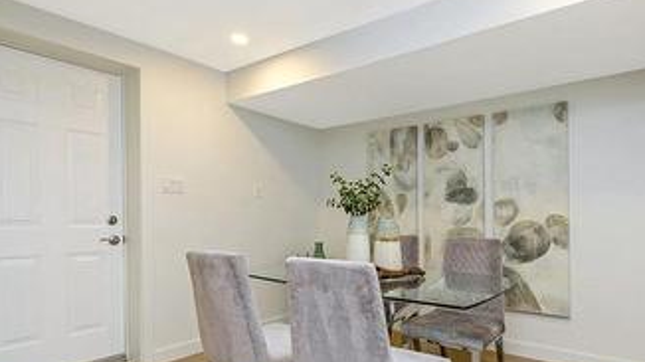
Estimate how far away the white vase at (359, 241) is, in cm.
218.8
